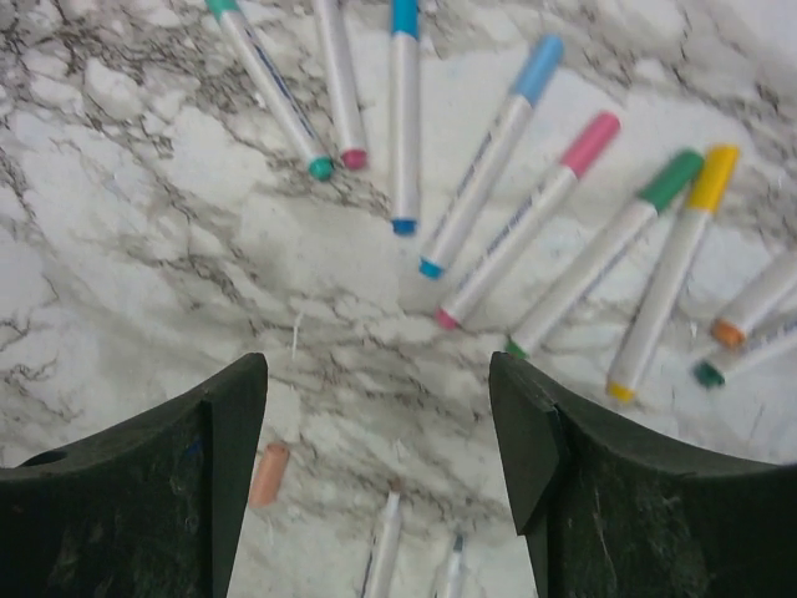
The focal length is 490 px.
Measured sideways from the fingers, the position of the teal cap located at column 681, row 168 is 5.3 in right.
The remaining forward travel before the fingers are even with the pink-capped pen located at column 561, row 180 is 4.0 in.
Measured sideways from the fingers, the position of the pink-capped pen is 3.2 in right.
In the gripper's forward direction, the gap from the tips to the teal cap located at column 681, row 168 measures 4.0 in.
